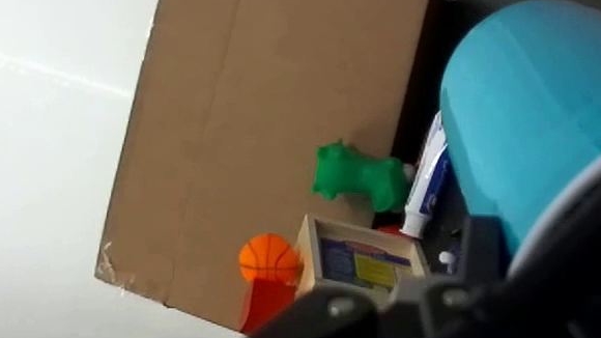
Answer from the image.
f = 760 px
1. Need the farther of pixel (x=519, y=243) and pixel (x=221, y=284) from the camera. Reply in plain English.
Of the two, pixel (x=519, y=243) and pixel (x=221, y=284), the farther is pixel (x=221, y=284).
2. How far away does pixel (x=202, y=261) sit from the point where this was shot? Reply in plain English.
Relative to the camera, pixel (x=202, y=261) sits at a depth of 993 mm.
3. What's the distance from my viewpoint to pixel (x=272, y=197)? Reply in plain English.
The camera sees pixel (x=272, y=197) at a depth of 983 mm.
4. How far away from the viewer does pixel (x=38, y=43) sit? Reply in plain English.
Measured from the camera, pixel (x=38, y=43) is 1243 mm away.
5. the depth at pixel (x=30, y=232)? Reply in plain English.
Pixel (x=30, y=232) has a depth from the camera of 1252 mm.
